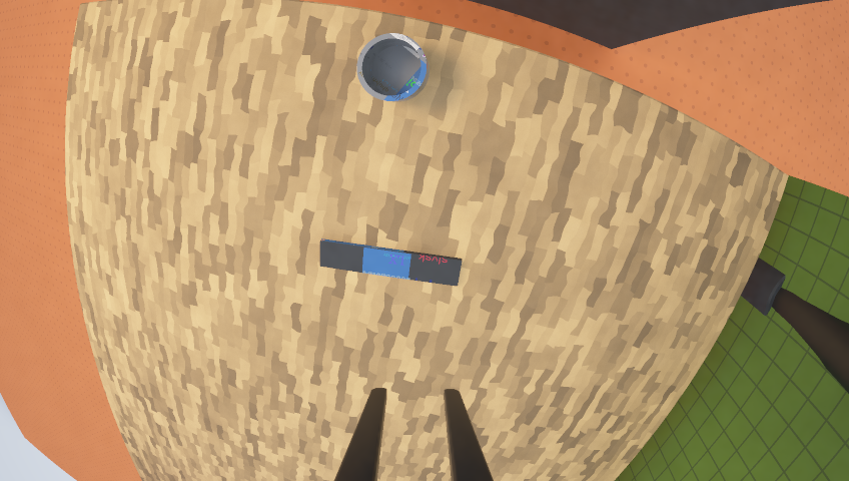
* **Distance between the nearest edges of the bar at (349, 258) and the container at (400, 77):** 6 inches
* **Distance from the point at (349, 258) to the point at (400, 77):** 7 inches
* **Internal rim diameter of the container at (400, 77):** 2 inches
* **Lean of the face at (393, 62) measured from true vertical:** 90°
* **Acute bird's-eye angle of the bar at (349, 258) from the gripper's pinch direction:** 6°
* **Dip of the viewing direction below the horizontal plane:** 70°
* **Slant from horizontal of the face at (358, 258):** 0°
